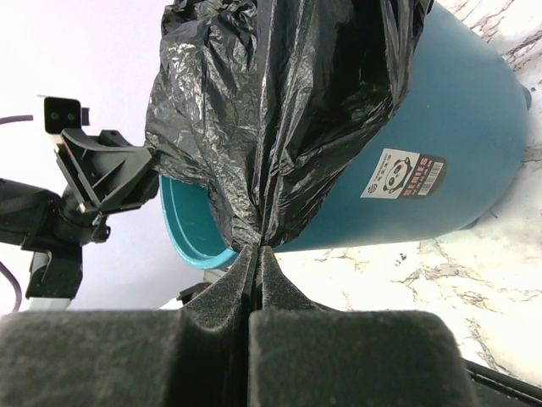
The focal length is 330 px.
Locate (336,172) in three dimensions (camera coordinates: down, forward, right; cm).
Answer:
(-1.4, 14.0, 2.7)

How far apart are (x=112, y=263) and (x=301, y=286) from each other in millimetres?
512

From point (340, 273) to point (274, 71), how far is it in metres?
0.406

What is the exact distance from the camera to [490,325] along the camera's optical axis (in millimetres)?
316

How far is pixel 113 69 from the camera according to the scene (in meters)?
0.810

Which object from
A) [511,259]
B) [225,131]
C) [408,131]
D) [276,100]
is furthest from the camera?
[511,259]

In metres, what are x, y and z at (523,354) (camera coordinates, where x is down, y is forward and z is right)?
(0.133, 0.293, 0.223)

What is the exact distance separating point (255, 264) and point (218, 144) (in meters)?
0.065

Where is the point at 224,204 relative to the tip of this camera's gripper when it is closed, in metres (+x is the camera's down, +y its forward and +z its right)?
(-0.020, 0.011, -0.018)

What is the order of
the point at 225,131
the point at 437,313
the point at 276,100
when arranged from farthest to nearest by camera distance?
the point at 437,313 > the point at 225,131 > the point at 276,100

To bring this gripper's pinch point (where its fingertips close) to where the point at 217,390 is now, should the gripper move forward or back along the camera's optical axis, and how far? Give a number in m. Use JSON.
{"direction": "back", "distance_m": 0.095}

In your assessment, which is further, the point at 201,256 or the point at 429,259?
the point at 429,259

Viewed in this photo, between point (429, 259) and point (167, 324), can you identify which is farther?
point (429, 259)

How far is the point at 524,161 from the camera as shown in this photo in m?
0.299

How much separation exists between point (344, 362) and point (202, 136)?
145 mm

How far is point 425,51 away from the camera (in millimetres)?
185

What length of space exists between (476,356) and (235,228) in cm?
31.3

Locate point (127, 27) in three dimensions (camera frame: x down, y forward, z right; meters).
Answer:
(-0.448, 0.825, -0.367)

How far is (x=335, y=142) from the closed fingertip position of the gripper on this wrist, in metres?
0.057

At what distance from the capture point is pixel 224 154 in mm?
152

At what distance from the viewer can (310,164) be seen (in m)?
0.133

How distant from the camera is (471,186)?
0.798 ft

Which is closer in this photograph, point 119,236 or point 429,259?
point 429,259

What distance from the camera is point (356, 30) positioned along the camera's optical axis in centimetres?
12.5

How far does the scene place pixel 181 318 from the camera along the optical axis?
3.9cm

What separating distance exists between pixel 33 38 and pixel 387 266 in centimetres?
86.6

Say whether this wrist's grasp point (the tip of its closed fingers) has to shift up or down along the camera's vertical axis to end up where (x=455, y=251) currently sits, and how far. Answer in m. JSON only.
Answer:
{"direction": "down", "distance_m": 0.029}
